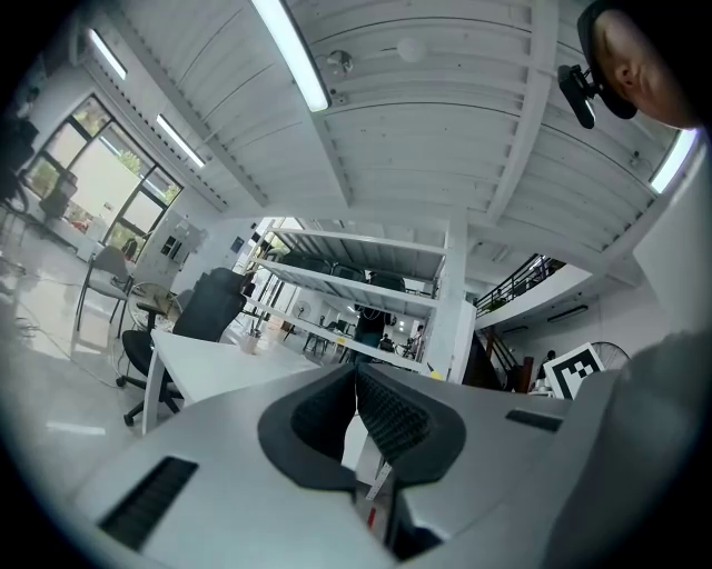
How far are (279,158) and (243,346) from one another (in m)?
2.683

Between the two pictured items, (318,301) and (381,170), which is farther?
(318,301)

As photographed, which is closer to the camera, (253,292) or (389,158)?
(389,158)

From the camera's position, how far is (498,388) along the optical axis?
3114 mm

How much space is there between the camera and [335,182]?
6.902 feet

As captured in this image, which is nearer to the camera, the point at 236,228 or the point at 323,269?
the point at 323,269

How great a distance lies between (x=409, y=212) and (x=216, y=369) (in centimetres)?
243.0

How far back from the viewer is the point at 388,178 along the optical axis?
200.2 cm

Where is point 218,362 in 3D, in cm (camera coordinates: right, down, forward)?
(-55.8, 33.4, 53.0)

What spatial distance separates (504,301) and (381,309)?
5.441 metres

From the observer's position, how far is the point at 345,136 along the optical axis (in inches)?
63.23

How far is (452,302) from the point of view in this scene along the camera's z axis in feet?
4.967

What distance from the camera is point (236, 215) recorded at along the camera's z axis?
3873 millimetres

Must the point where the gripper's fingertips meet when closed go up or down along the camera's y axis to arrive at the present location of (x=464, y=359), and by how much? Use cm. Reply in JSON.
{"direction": "down", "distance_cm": 150.9}

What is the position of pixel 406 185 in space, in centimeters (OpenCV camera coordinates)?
(66.2, -126.7, 200.2)

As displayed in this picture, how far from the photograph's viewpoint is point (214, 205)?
145.81 inches

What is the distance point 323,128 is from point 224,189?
11.522 ft

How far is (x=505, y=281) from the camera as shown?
14.863 feet

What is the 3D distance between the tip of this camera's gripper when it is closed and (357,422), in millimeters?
653

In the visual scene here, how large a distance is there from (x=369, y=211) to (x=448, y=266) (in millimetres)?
1566

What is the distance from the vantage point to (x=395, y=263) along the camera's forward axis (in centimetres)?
173.0

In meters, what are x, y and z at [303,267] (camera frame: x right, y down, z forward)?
(-0.548, -0.140, 1.687)

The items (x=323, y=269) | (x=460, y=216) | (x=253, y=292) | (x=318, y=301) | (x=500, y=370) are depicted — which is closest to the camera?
(x=323, y=269)

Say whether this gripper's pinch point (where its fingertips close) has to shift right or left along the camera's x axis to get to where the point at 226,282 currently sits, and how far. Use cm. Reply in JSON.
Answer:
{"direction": "left", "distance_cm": 108.2}

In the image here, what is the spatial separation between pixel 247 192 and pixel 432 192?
3409 mm

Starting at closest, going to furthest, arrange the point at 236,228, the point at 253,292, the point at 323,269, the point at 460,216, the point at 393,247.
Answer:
1. the point at 393,247
2. the point at 323,269
3. the point at 460,216
4. the point at 236,228
5. the point at 253,292

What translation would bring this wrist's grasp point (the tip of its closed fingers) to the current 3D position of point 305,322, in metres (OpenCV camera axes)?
(-0.417, 0.285, 1.188)
